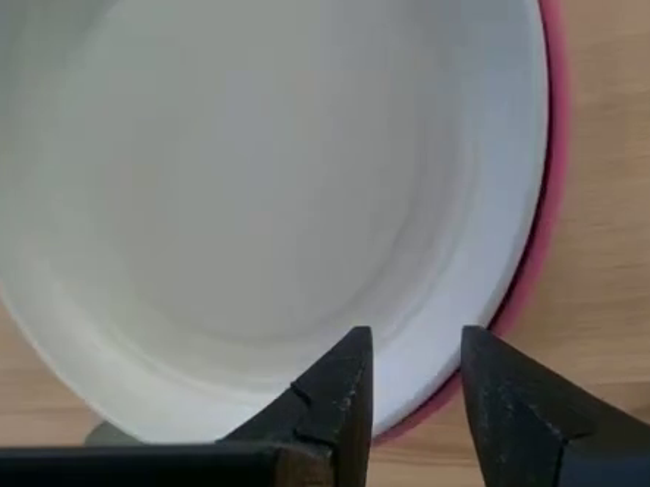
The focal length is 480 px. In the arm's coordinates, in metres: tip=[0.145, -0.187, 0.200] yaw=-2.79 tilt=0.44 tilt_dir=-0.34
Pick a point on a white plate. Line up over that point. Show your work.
White plate: at (251, 163)
Where the gripper would land: (445, 324)
Error right in the image: about -0.077 m
Error up in the image: about 0.051 m
Image right, in the arm's axes = (cos(yaw), sin(yaw)) = (cos(-2.79), sin(-2.79)) = (-0.939, -0.344)
Image up, in the arm's axes = (-sin(yaw), cos(yaw)) = (0.344, -0.939)
Move = error right * image right + error up * image up = -0.077 * (-0.939, -0.344) + 0.051 * (0.344, -0.939) = (0.090, -0.021) m
Goal = tip + move = (0.145, -0.187) + (0.090, -0.021) = (0.235, -0.208) m
Length of the move = sqrt(0.090^2 + (-0.021)^2) = 0.092 m
Lined up to begin with (within 0.02 m)? 0.092 >= 0.02, so no
